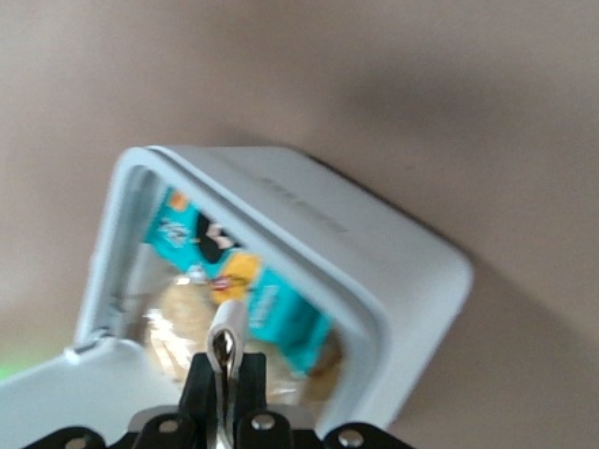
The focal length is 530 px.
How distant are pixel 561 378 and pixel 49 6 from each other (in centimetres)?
49.0

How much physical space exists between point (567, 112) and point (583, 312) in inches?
3.59

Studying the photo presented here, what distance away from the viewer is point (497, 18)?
25.2cm

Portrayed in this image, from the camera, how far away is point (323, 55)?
1.008 ft

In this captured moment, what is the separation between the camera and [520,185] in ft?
0.84

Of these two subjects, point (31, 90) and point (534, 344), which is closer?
point (534, 344)

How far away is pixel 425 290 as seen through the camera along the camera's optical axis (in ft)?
0.69

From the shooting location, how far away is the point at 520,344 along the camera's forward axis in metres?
0.27

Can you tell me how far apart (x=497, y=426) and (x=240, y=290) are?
6.15 inches

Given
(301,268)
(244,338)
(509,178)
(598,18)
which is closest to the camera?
(244,338)

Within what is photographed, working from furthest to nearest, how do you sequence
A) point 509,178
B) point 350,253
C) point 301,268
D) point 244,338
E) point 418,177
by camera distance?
point 418,177 → point 509,178 → point 350,253 → point 301,268 → point 244,338

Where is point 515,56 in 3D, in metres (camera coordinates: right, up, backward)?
(0.102, 0.080, -0.250)

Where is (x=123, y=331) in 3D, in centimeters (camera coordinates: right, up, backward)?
(-9.7, -5.9, -28.8)

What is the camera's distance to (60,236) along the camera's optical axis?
1.622 feet

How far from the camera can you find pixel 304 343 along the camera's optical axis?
211 millimetres

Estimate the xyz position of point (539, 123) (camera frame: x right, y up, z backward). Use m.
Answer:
(0.111, 0.047, -0.249)

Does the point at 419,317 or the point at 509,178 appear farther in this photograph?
the point at 509,178

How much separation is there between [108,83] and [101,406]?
0.28 meters

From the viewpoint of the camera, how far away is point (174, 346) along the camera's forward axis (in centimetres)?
25.7

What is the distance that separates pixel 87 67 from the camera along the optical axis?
1.432ft

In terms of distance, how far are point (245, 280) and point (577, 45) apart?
17.9 cm

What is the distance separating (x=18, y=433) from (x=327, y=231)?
15.4cm
